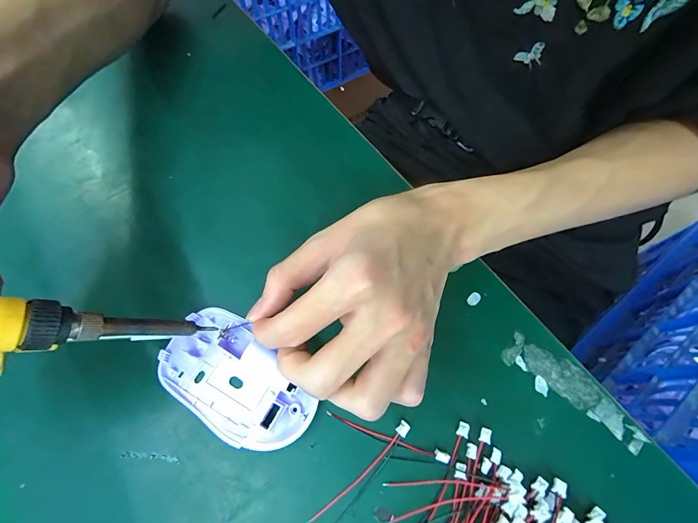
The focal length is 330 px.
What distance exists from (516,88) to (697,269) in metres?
0.456

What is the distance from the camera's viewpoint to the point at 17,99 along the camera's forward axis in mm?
176

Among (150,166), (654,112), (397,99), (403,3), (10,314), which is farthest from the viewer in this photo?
(397,99)

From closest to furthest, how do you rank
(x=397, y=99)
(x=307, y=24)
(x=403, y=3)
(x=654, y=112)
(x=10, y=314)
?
(x=10, y=314), (x=654, y=112), (x=403, y=3), (x=397, y=99), (x=307, y=24)

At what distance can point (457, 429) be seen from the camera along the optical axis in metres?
0.189

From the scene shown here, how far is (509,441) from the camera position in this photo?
18.7 cm

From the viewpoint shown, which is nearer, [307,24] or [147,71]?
[147,71]

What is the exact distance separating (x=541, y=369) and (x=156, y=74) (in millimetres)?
406

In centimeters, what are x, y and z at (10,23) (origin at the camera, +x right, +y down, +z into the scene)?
(-18.5, -13.0, 18.0)

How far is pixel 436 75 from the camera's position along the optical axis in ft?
0.887

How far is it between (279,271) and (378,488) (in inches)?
5.08

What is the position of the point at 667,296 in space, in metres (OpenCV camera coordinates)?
(0.455, 0.051, 0.474)

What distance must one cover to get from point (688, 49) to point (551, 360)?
7.33 inches

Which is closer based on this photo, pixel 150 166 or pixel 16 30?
pixel 16 30

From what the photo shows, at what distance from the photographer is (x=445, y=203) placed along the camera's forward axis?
0.198 meters

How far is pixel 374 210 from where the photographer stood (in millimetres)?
191

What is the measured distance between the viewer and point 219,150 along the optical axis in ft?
0.901

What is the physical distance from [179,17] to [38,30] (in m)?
0.176

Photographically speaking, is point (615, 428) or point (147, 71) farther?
point (147, 71)

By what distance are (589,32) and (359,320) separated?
207 millimetres

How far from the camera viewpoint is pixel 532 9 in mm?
198

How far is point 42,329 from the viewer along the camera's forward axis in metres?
0.126

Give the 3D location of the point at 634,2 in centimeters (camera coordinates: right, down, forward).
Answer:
(14.2, -12.9, 16.5)
